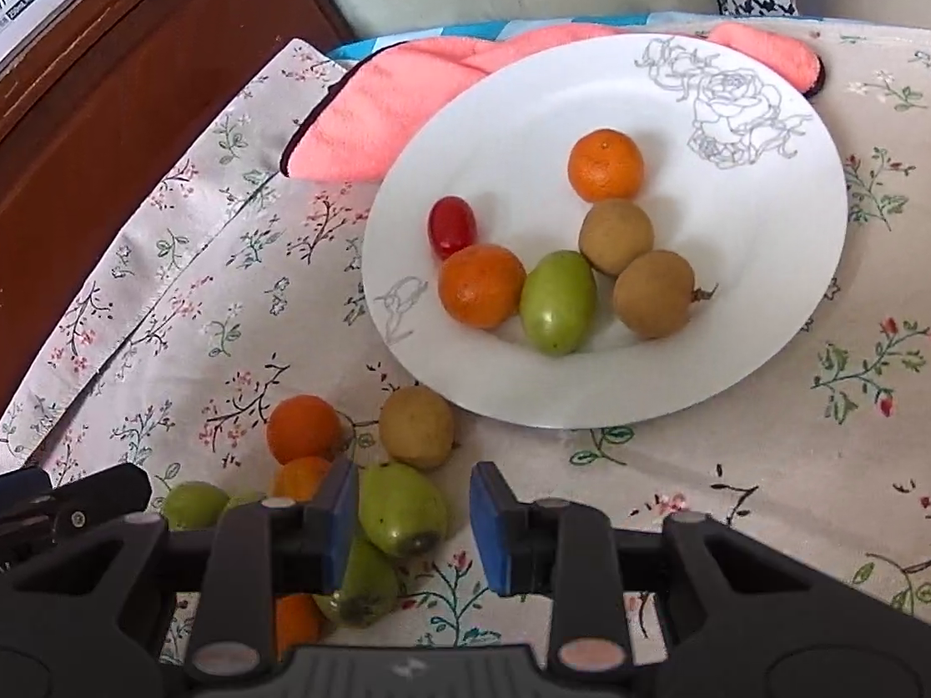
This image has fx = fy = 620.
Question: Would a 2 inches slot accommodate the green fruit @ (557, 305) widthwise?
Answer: yes

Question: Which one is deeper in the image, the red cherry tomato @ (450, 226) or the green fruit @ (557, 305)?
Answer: the red cherry tomato

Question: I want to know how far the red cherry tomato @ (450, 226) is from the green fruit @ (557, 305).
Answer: approximately 2.7 inches

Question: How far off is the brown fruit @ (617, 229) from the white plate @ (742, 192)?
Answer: approximately 2.4 inches

